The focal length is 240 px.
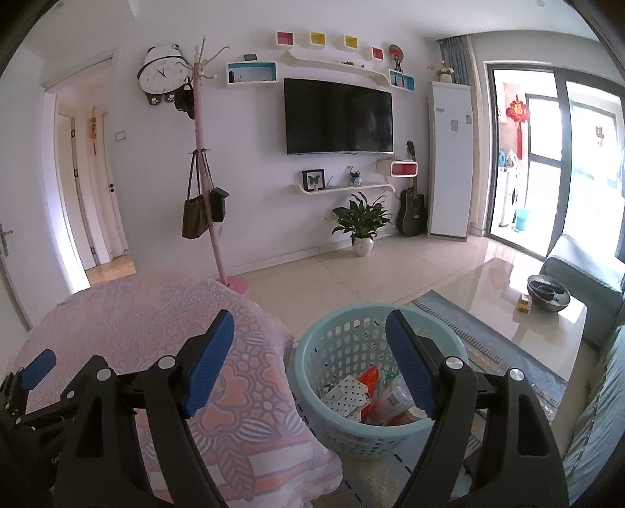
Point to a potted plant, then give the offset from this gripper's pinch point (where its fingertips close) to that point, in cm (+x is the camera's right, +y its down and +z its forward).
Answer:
(361, 226), offset (39.2, -25.6, 177.0)

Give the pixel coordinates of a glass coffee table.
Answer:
[482,303]

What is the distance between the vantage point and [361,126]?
1.802 meters

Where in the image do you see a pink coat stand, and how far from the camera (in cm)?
[206, 187], 133.4 cm

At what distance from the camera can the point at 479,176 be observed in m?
2.018

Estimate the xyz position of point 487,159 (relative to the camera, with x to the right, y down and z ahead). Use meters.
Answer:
(1.900, -1.026, 1.952)

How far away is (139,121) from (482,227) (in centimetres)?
337.0

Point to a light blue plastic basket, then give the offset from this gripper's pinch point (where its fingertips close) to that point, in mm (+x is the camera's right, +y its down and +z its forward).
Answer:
(347, 351), offset (68, 155, 313)

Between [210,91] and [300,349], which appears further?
[210,91]

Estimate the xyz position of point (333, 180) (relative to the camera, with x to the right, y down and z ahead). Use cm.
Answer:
(18.0, -60.9, 193.0)

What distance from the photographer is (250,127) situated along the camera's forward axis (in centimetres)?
149.8

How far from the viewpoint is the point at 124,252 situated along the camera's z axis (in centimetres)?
248.8

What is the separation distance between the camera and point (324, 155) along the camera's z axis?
1.822 m

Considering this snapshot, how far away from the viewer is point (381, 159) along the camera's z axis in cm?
205.7

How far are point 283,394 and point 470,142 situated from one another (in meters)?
2.566

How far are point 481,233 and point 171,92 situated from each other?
10.612 ft

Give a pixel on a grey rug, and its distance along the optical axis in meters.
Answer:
(488, 344), 0.563 meters

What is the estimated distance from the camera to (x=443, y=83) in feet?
5.388

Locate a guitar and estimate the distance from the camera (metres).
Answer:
(411, 211), 2.302 metres

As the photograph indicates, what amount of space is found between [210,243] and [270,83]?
1266 mm

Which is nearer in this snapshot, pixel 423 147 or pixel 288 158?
pixel 288 158

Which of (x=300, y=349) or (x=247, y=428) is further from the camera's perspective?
(x=300, y=349)

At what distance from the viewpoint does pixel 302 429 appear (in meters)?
0.172
